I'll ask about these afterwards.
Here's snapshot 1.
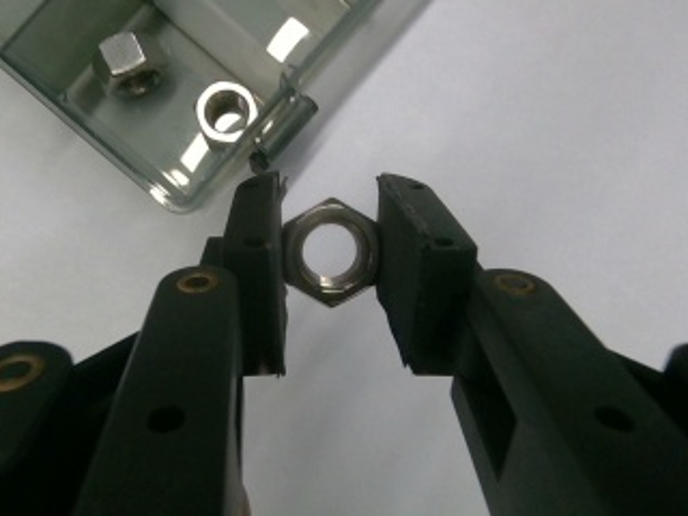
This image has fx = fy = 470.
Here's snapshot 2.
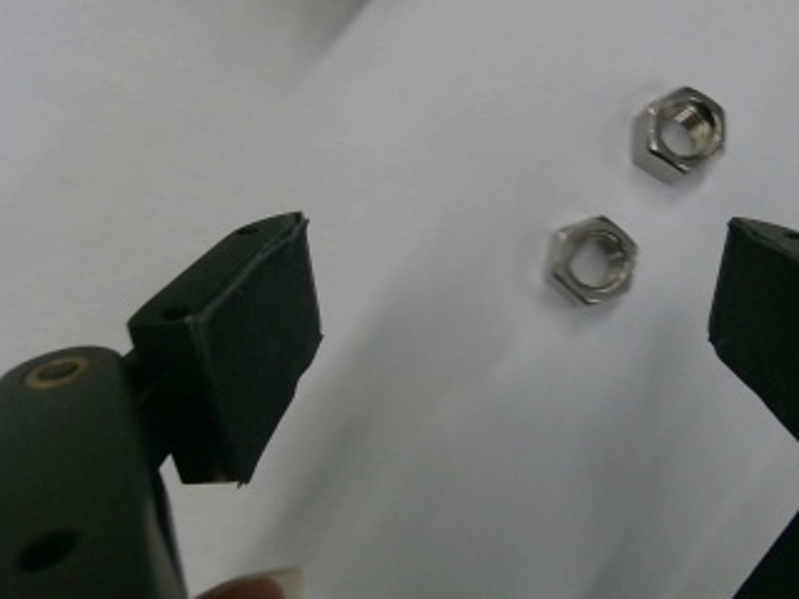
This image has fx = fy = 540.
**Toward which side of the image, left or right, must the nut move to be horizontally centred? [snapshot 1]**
right

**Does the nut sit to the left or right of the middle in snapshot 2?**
right

